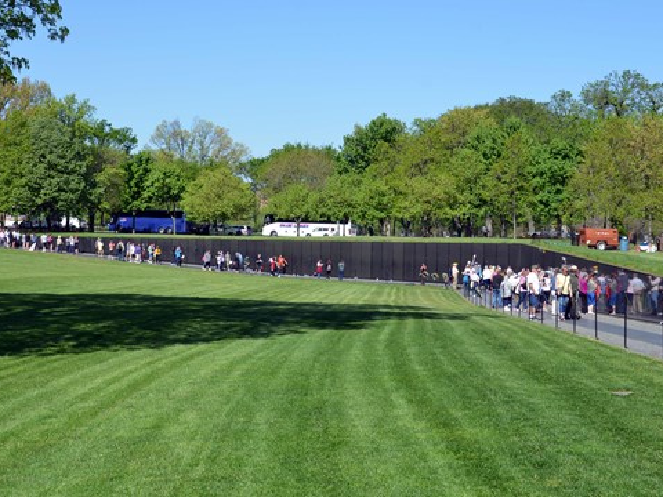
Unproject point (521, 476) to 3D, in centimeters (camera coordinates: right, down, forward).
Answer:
(180, 216, 876)

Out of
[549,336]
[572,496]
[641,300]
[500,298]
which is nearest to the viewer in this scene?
[572,496]

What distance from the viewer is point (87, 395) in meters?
12.7

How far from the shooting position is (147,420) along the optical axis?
1109cm

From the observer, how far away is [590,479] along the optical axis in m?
8.73

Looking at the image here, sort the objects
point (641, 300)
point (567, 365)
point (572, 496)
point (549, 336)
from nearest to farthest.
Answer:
point (572, 496) → point (567, 365) → point (549, 336) → point (641, 300)

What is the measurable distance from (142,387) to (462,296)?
123ft

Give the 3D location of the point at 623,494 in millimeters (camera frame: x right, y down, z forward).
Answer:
(2614, 2206, 8262)

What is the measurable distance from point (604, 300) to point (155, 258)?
4672cm

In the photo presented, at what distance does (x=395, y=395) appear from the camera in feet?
41.9

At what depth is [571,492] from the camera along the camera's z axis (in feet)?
27.3

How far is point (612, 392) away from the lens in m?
13.6

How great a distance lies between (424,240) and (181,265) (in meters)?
18.7

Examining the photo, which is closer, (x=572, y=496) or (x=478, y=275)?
(x=572, y=496)

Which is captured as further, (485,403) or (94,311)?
(94,311)

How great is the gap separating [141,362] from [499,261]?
5005 centimetres

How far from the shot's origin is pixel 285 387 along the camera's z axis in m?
13.4

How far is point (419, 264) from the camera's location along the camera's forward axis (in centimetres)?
6786

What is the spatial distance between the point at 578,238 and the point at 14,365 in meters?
64.1

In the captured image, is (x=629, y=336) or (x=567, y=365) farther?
(x=629, y=336)

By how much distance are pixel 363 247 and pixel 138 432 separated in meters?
59.5

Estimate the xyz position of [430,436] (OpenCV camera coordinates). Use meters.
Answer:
(1.10, 2.09, 10.28)

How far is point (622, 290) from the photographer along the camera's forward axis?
31246mm
